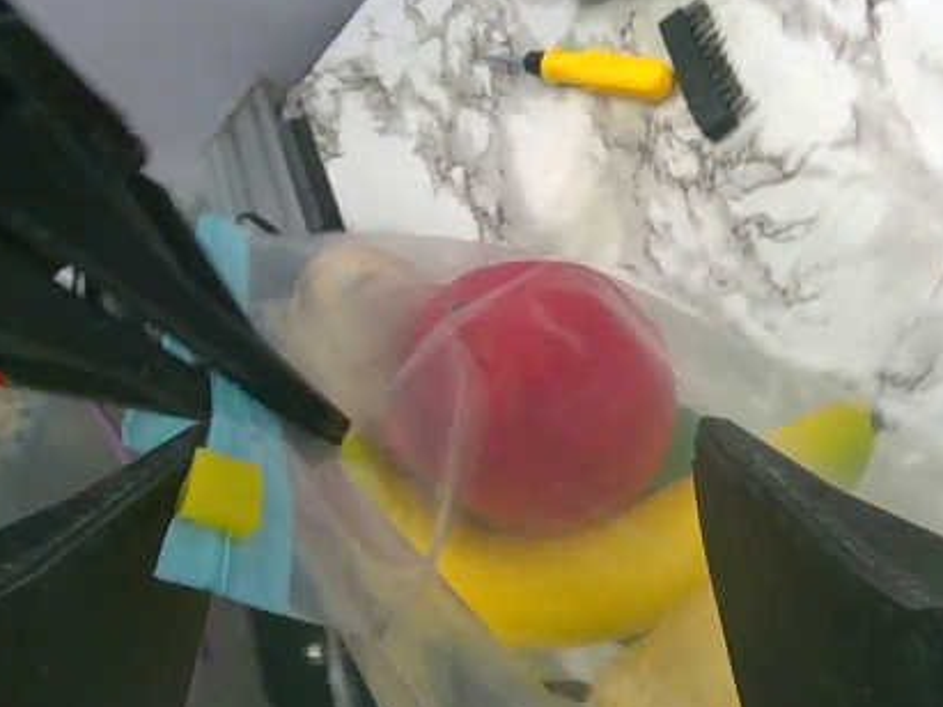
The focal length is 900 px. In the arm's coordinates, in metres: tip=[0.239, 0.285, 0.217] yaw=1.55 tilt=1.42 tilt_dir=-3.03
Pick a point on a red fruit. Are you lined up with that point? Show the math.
Red fruit: at (538, 391)
Spot straight below the gripper: (899, 610)
Error right in the picture: about -0.025 m
Error up in the picture: about 0.033 m
Picture right, in the arm's axes = (cos(yaw), sin(yaw)) = (cos(1.55), sin(1.55)) = (0.021, 1.000)
Picture up, in the arm's axes = (-sin(yaw), cos(yaw)) = (-1.000, 0.021)
Move = error right * picture right + error up * picture up = -0.025 * (0.021, 1.000) + 0.033 * (-1.000, 0.021) = (-0.034, -0.024) m
Target = tip + move = (0.239, 0.285) + (-0.034, -0.024) = (0.205, 0.261) m
Length of the move = sqrt((-0.034)^2 + (-0.024)^2) = 0.042 m
Lined up (within 0.02 m)? 0.042 >= 0.02, so no
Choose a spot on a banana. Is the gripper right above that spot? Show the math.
Banana: at (597, 586)
Spot straight below the gripper: (899, 610)
Error right in the picture: about -0.034 m
Error up in the picture: about -0.006 m, after correcting for the viewing angle (in raw pixels, the point is above the landing spot)
Picture right, in the arm's axes = (cos(yaw), sin(yaw)) = (cos(1.55), sin(1.55)) = (0.021, 1.000)
Picture up, in the arm's axes = (-sin(yaw), cos(yaw)) = (-1.000, 0.021)
Move = error right * picture right + error up * picture up = -0.034 * (0.021, 1.000) + (-0.006) * (-1.000, 0.021) = (0.005, -0.034) m
Target = tip + move = (0.239, 0.285) + (0.005, -0.034) = (0.244, 0.251) m
Length of the move = sqrt(0.005^2 + (-0.034)^2) = 0.034 m
Lined up (within 0.02 m)? 0.034 >= 0.02, so no
